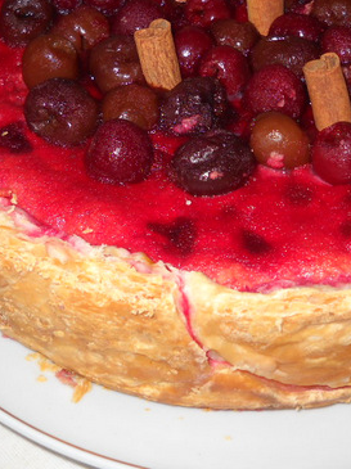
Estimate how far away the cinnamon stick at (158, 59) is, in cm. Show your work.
Opposite edges: (153, 20), (168, 91)
Physical size ≈ 2.3 cm
Size in pixels = √((168 − 153)² + (91 − 20)²) = 73 px
Focal length ≈ 900 px
Distance = focal length × physical size ÷ size in pixels = 900 × 2.3 ÷ 73 = 28.4 cm
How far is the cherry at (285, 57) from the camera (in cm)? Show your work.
Opposite edges: (254, 47), (318, 57)
Physical size ≈ 2.2 cm
Size in pixels = √((318 − 254)² + (57 − 47)²) = 65 px
Distance = focal length × physical size ÷ size in pixels = 900 × 2.2 ÷ 65 = 30.5 cm
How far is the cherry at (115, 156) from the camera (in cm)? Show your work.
Opposite edges: (86, 151), (154, 151)
Physical size ≈ 2.1 cm
Size in pixels = 154 − 86 = 68 px
Distance = focal length × physical size ÷ size in pixels = 900 × 2.1 ÷ 68 = 27.8 cm
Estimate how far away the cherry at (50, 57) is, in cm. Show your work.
Opposite edges: (21, 62), (79, 62)
Physical size ≈ 2.0 cm
Size in pixels = 79 − 21 = 58 px
Distance = focal length × physical size ÷ size in pixels = 900 × 2.0 ÷ 58 = 31.0 cm
